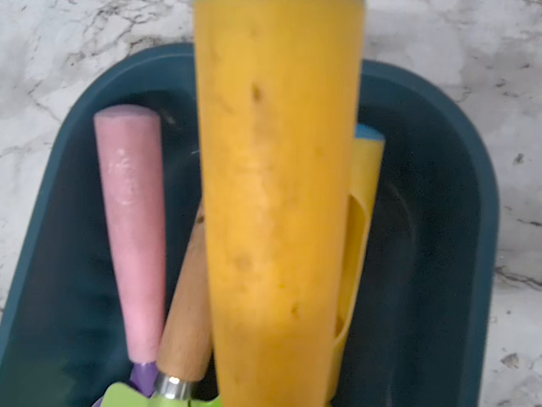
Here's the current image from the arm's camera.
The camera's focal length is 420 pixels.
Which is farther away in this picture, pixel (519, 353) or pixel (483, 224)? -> Looks like pixel (519, 353).
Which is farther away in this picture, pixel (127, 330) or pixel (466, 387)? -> Looks like pixel (127, 330).
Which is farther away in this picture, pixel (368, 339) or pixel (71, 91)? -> Looks like pixel (71, 91).
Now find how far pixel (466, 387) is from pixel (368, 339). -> I get 6.5 centimeters.
